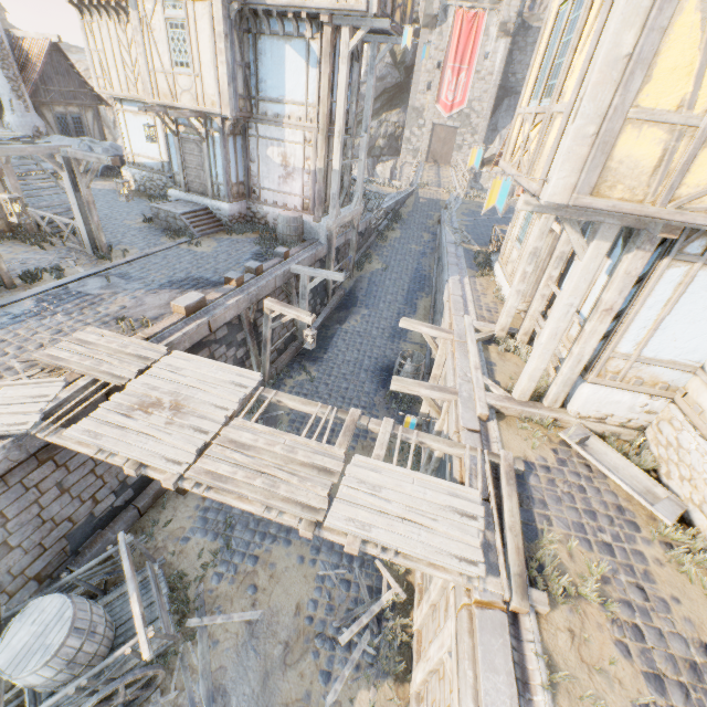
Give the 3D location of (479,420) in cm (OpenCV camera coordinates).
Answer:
(245, 129, 684)

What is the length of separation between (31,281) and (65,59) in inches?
788

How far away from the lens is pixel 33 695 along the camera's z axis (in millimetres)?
4980

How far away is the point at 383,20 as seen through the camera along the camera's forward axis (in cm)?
1027

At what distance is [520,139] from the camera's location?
21.6 ft

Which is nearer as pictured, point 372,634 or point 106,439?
point 106,439

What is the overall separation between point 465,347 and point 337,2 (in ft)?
34.4

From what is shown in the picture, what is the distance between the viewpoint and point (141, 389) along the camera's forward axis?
6.23 meters

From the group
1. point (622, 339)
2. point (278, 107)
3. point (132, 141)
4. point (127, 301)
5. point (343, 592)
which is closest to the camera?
point (622, 339)

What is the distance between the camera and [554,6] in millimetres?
6148

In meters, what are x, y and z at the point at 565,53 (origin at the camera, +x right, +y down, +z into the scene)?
(3.02, -4.29, 5.05)

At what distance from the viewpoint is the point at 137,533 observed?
25.2ft

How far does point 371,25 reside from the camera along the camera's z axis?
34.2 feet

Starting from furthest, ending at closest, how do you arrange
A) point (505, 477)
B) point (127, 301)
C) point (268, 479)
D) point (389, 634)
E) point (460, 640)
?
point (127, 301)
point (389, 634)
point (505, 477)
point (268, 479)
point (460, 640)

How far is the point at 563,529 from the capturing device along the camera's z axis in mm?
5223

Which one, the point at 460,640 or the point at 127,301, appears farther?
the point at 127,301

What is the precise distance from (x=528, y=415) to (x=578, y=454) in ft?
3.43

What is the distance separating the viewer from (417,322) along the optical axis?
9.69 metres

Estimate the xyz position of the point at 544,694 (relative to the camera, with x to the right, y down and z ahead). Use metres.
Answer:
(1.95, 3.49, 3.62)

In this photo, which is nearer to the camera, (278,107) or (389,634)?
(389,634)

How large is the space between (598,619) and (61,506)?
8.57 m

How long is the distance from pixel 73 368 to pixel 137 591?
13.2 ft

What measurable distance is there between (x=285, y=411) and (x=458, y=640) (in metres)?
7.84
